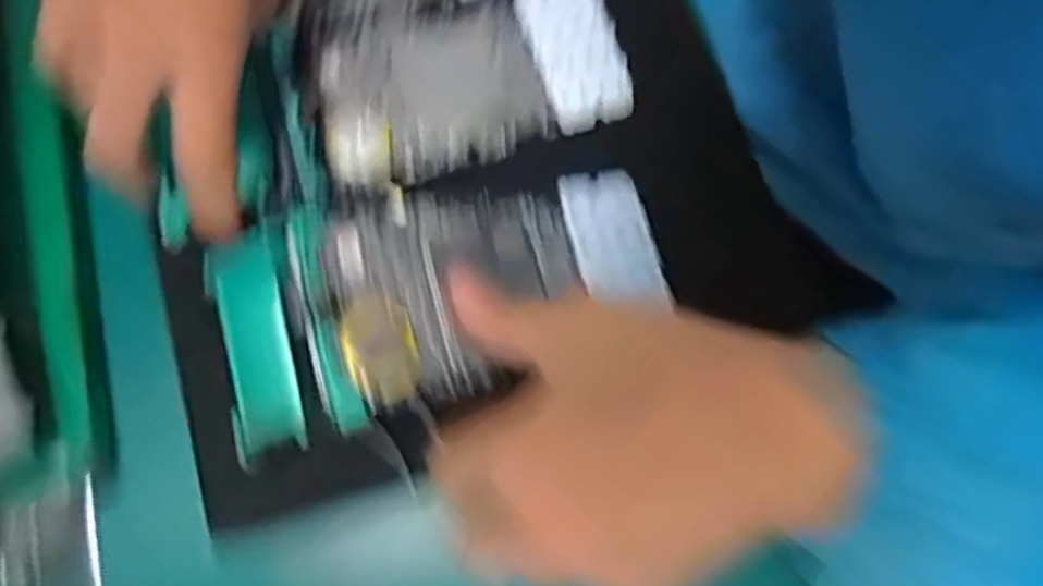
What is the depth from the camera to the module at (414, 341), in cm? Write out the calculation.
Opposite edges: (305, 329), (649, 222)
Actual size across the view ≈ 13.3 cm
Apparent size = sqrt((649 - 305)^2 + (329 - 222)^2) = 360 px
Focal length ≈ 790 px
Distance = focal length * actual size / apparent size = 790 * 13.3 / 360 = 29.2 cm
